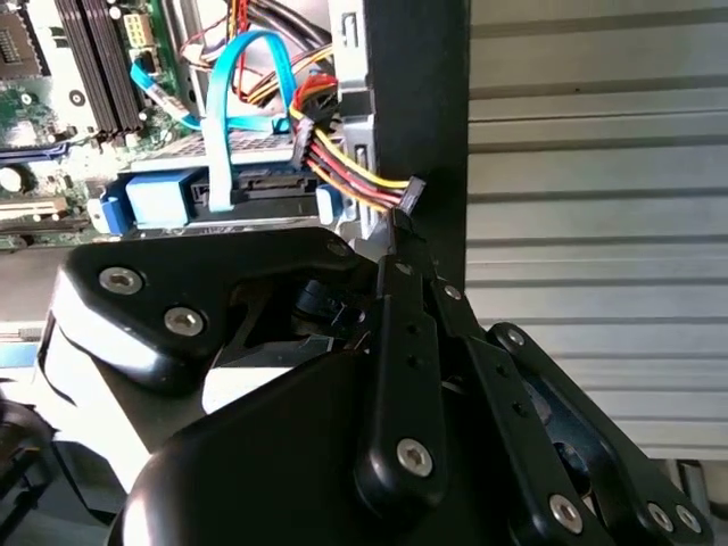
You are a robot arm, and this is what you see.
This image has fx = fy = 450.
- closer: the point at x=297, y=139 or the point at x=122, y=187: The point at x=297, y=139.
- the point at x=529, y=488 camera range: 68 mm.
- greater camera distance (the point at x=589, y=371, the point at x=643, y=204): The point at x=589, y=371.
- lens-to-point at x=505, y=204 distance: 364 mm.
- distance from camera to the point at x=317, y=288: 119 mm.
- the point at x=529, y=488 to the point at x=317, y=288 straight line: 70 mm.
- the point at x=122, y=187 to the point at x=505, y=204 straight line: 276 mm.
